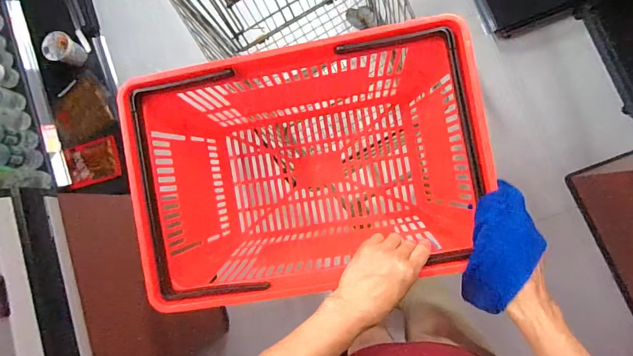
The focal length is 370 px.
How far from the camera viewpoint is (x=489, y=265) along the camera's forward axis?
0.44 metres

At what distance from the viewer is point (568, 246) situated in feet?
4.11

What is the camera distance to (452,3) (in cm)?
139.6

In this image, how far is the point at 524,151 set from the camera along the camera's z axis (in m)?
1.33

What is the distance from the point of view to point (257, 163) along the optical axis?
0.74 m

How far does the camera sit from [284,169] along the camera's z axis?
73.5 centimetres

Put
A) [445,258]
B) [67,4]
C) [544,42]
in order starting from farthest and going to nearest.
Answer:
[67,4]
[544,42]
[445,258]

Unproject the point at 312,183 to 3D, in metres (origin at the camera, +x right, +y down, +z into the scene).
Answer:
(-0.009, 0.011, 0.729)

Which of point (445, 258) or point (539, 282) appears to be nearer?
point (539, 282)

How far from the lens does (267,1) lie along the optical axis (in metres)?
0.99

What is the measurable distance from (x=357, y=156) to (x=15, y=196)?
672 mm

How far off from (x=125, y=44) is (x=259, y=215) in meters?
1.55

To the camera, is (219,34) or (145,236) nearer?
(145,236)

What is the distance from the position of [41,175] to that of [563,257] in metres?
1.71

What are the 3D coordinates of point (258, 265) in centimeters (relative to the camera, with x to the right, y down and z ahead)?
(-9.1, 13.6, 57.5)

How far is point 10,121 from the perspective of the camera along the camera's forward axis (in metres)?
1.09

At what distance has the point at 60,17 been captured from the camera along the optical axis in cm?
150.5

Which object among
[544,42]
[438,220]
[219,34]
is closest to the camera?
[438,220]

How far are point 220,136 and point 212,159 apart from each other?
5.3cm

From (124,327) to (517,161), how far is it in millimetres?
1375

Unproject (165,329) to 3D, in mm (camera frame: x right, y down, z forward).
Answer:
(-463, 462, 1131)

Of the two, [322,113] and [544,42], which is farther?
[544,42]

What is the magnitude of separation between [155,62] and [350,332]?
201.3 cm
